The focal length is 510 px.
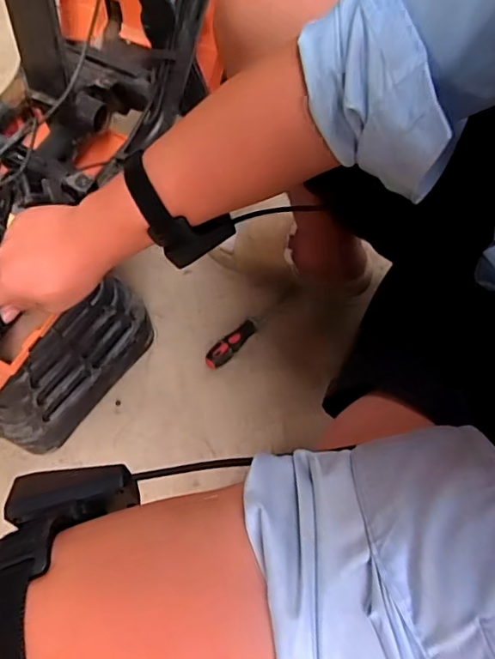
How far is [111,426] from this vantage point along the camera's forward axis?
0.763 metres

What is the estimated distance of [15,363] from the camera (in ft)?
1.842

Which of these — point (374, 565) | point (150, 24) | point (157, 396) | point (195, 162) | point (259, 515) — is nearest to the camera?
point (374, 565)

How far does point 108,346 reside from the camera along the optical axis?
0.686 meters

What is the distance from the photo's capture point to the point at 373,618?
0.581 feet

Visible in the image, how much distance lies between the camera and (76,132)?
0.626 metres

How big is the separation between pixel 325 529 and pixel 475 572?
58 millimetres

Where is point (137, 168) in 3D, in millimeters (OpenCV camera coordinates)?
(-91, -134, 423)

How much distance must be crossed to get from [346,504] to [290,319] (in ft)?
2.167

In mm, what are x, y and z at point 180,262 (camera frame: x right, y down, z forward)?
(-64, -64, 486)

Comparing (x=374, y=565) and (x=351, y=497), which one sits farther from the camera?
(x=351, y=497)

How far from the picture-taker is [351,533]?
0.194 metres

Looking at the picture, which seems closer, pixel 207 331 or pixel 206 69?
pixel 206 69

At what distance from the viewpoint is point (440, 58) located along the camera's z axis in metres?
0.292

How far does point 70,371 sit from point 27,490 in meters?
0.372

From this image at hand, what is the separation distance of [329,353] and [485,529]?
0.676 meters

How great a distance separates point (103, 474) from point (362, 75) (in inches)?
11.26

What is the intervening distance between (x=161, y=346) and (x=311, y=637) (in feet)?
2.230

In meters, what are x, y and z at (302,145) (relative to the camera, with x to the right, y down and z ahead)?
(0.041, -0.139, 0.385)

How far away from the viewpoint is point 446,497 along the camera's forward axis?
17.9 centimetres

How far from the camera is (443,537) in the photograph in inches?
6.64

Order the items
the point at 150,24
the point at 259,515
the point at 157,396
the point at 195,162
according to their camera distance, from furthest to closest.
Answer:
the point at 157,396 → the point at 150,24 → the point at 195,162 → the point at 259,515

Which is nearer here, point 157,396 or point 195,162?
point 195,162
